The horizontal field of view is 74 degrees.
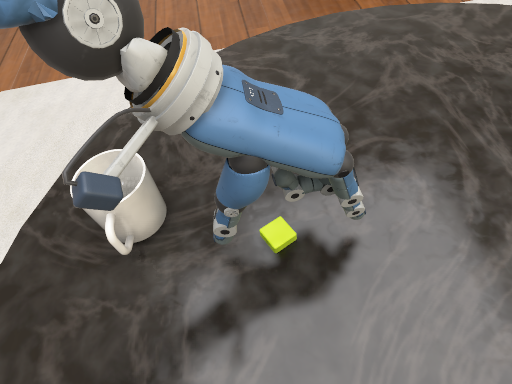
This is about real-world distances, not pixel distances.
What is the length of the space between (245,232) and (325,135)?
0.770ft

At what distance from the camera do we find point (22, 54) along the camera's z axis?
1.86 m

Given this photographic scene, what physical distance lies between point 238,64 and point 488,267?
0.61m

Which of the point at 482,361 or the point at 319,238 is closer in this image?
the point at 482,361

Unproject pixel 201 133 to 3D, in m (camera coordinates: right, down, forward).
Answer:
(-0.046, -0.049, 0.286)

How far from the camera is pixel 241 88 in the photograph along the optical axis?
0.31 metres

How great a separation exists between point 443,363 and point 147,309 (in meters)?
0.37

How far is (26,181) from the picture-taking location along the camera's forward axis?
1.27 m

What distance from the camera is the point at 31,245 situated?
1.777 feet

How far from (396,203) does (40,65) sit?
1.95m

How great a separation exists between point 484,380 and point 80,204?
0.44 metres

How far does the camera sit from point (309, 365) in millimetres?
401

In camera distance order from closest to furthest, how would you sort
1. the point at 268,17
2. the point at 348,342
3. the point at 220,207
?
the point at 220,207, the point at 348,342, the point at 268,17

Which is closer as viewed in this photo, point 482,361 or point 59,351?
point 482,361

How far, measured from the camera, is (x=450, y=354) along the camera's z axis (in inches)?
15.46

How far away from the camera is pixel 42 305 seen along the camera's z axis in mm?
480

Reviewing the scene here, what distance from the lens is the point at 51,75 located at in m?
1.70

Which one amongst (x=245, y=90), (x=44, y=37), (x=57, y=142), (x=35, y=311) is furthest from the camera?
(x=57, y=142)

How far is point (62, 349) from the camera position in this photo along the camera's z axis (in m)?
0.44

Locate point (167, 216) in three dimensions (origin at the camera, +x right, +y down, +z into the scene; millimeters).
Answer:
(-142, 39, 547)

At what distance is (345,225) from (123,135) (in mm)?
456

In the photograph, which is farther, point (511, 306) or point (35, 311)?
point (35, 311)

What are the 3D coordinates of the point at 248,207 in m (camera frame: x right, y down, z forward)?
(-0.012, 0.025, 0.540)
